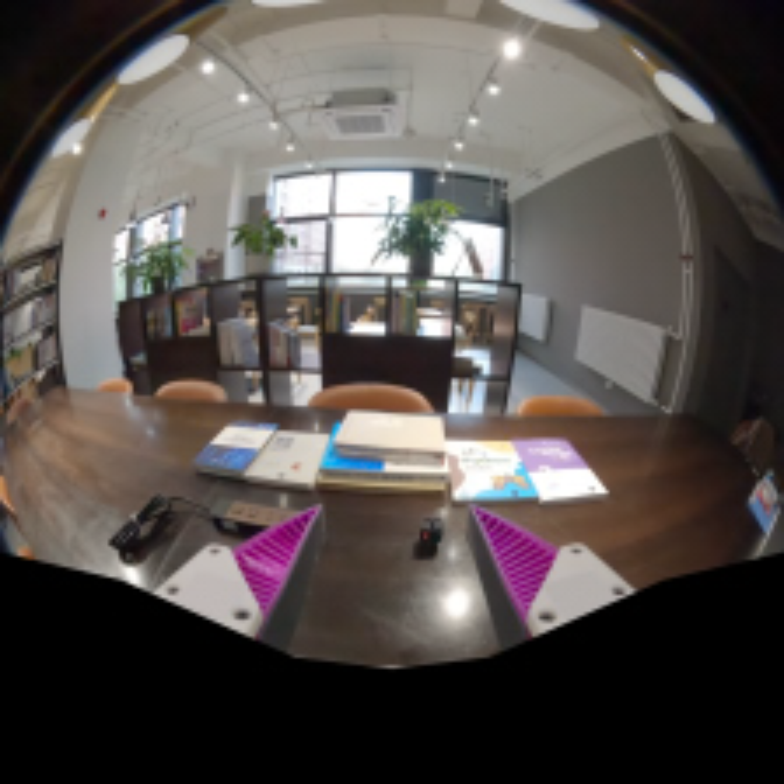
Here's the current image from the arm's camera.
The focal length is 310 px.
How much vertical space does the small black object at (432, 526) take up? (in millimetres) I'd say 51 millimeters.
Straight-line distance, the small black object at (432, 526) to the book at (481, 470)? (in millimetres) About 261 millimeters apart.
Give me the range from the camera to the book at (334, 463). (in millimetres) It's about 628 millimeters away.
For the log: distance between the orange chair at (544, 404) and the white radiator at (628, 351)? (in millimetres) Around 2327 millimeters, point to point.
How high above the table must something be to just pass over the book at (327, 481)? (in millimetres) Its top is 29 millimeters up.
